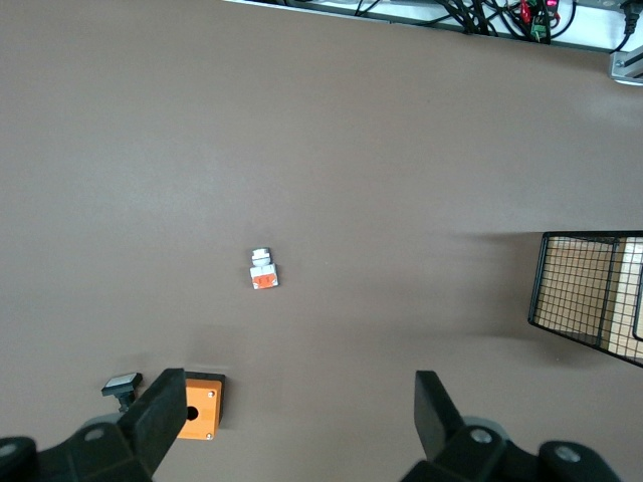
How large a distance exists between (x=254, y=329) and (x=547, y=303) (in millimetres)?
475

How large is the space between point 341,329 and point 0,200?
574 millimetres

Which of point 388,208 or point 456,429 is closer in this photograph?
point 456,429

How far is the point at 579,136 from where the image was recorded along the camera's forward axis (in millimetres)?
648

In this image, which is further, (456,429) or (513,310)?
(513,310)

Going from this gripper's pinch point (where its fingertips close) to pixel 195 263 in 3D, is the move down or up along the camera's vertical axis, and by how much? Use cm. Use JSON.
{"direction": "up", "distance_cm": 3.3}

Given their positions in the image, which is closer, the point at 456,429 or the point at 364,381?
the point at 456,429

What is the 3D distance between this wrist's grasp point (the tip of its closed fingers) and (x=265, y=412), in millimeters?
524

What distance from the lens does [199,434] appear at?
0.57 m

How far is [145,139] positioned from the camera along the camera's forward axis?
0.61 meters

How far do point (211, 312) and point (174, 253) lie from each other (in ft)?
0.37

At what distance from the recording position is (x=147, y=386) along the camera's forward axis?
0.62m

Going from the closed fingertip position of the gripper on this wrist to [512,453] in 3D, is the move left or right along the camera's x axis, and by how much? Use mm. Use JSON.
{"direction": "right", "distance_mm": 60}

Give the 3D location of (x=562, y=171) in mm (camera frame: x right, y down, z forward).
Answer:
(398, -124, 648)

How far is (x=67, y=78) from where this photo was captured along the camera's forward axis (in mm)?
604

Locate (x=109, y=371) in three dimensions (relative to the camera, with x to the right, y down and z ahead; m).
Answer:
(-0.347, 0.202, 0.621)

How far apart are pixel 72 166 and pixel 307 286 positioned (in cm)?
41.7

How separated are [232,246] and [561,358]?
583 mm

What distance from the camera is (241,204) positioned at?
0.62m

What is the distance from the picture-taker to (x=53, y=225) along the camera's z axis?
609 millimetres

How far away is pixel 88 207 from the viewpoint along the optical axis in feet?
2.01

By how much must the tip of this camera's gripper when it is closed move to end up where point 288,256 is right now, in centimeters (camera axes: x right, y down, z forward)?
(-4.7, -4.4, 46.6)

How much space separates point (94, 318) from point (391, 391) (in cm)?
49.4

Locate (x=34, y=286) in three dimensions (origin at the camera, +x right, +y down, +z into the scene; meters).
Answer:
(-0.459, 0.066, 0.610)

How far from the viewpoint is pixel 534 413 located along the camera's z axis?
65.7 cm
